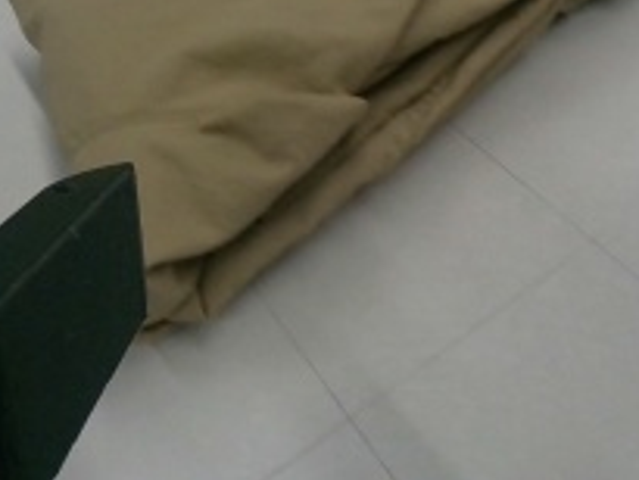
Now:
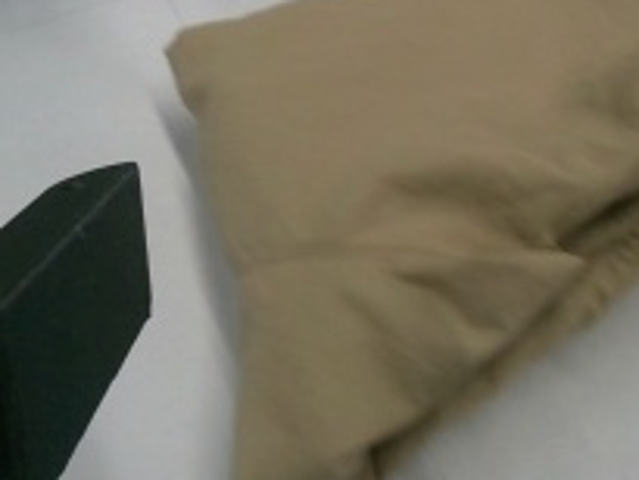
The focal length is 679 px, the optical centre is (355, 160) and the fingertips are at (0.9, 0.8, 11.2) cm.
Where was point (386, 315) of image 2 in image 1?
[189, 159]
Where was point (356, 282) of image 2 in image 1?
[164, 137]
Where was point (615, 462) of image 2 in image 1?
[424, 281]
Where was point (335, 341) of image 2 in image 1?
[145, 185]
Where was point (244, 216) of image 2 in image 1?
[73, 110]
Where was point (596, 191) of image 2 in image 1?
[374, 43]
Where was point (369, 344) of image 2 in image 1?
[174, 184]
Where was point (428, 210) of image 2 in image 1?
[232, 79]
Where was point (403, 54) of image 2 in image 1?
out of view
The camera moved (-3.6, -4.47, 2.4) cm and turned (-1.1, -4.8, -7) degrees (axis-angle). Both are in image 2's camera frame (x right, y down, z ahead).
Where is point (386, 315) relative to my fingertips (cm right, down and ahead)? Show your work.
In image 1: (189, 159)
Lens distortion: small
With the camera's turn undone = (189, 159) rotated by (1.1, 4.8, 7) degrees = (250, 130)
Disparity in y = 130 - 315 = -185 px
Pixels from centre = 130 - 160 = -30 px
Depth = (focal length * move down - pixels from centre * move ahead) / disparity = (679 * (-4.47) - (-30) * 2.4) / (-185) = (-3035.13 - (-72)) / (-185) = -2963.13 / (-185) = 16.0 cm
Right of the camera = (x - centre x) * depth / focal length = (386 - 355) * 16.0 / 679 = 0.7 cm
Down from the camera = (y - centre y) * depth / focal length = (315 - 160) * 16.0 / 679 = 3.7 cm
From the fingertips = (right, down, depth) - fingertips = (0.7, 3.7, 16.0) - (0.9, 0.8, 11.2) = (-0.2, 2.9, 4.8) cm
Is that point where the fingertips would close? no
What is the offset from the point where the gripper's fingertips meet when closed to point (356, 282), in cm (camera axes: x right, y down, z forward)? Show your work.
In image 1: (164, 137)
Lens distortion: small
With the camera's turn undone = (164, 137) rotated by (1.1, 4.8, 7) degrees = (229, 105)
Disparity in y = 105 - 282 = -177 px
Pixels from centre = 105 - 160 = -55 px
Depth = (focal length * move down - pixels from centre * move ahead) / disparity = (679 * (-4.47) - (-55) * 2.4) / (-177) = (-3035.13 - (-132)) / (-177) = -2903.13 / (-177) = 16.4 cm
Right of the camera = (x - centre x) * depth / focal length = (356 - 355) * 16.4 / 679 = 0.0 cm
Down from the camera = (y - centre y) * depth / focal length = (282 - 160) * 16.4 / 679 = 2.9 cm
From the fingertips = (right, down, depth) - fingertips = (0.0, 2.9, 16.4) - (0.9, 0.8, 11.2) = (-0.9, 2.1, 5.2) cm
Is that point where the fingertips would close? no
